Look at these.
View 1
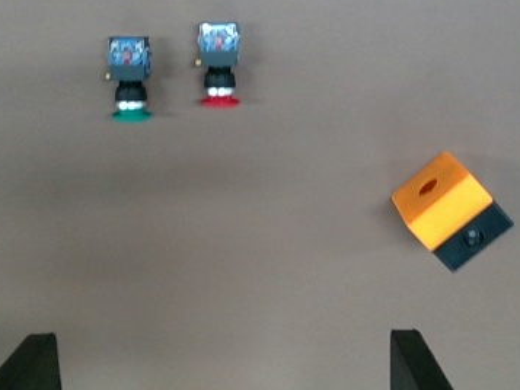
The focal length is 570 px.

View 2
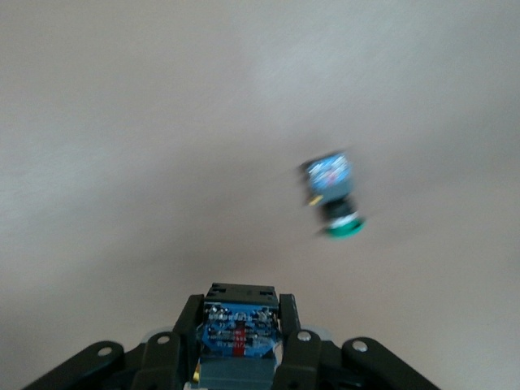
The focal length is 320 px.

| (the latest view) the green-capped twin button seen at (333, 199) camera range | 296 millimeters |
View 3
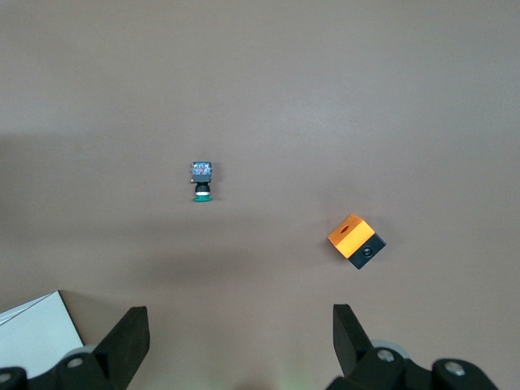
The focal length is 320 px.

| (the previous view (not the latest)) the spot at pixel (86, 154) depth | 310 millimeters |
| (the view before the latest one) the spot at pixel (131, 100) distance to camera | 296 millimeters |
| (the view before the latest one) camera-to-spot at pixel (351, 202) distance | 316 millimeters |
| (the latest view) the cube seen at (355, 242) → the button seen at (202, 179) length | 314 millimeters |
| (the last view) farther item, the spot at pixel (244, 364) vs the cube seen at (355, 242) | The spot at pixel (244, 364) |
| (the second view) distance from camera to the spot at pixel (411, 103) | 296 millimeters |
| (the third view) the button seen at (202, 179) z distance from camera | 617 millimeters |
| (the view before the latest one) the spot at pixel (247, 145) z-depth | 307 millimeters |
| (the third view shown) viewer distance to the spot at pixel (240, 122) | 627 millimeters |
